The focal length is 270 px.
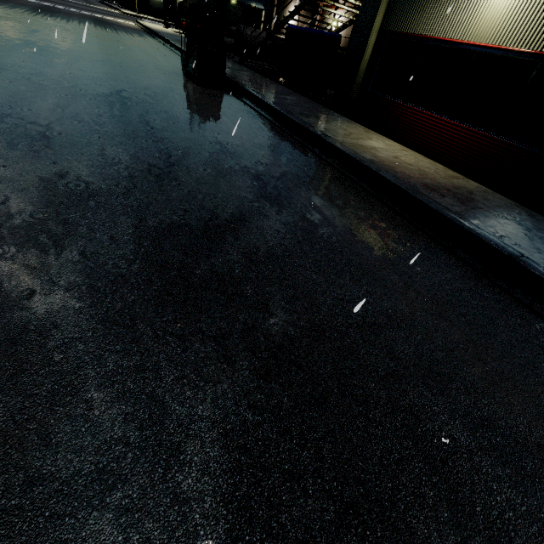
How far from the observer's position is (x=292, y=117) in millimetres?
7750

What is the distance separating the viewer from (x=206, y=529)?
136 cm

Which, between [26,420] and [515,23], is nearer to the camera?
[26,420]

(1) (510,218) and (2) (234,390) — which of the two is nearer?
(2) (234,390)

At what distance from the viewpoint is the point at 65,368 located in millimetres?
1793

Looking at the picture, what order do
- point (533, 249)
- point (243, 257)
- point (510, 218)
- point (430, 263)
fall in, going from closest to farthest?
point (243, 257)
point (430, 263)
point (533, 249)
point (510, 218)

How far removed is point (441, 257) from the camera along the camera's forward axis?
3918 millimetres

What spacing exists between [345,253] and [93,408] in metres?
2.94

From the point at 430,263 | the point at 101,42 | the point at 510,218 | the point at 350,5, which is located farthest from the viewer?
the point at 350,5

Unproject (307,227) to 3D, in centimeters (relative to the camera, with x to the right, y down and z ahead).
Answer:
(49, -63, 382)

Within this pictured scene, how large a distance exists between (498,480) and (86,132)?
6.83 m

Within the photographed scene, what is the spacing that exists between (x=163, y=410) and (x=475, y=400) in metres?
2.42

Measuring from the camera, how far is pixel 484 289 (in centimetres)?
352

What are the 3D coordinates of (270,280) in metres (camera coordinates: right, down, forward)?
(-0.01, 0.09, 2.83)

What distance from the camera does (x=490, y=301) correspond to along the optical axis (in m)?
3.34

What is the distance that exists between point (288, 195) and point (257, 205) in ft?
2.46

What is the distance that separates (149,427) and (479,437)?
2316 millimetres

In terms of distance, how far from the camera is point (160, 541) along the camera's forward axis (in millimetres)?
1296

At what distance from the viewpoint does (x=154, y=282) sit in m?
2.50

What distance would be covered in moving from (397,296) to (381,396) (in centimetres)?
131

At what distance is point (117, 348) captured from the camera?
6.46 feet

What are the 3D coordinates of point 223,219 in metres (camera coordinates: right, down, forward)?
(-0.64, -0.68, 3.54)

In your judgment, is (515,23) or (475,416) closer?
(475,416)
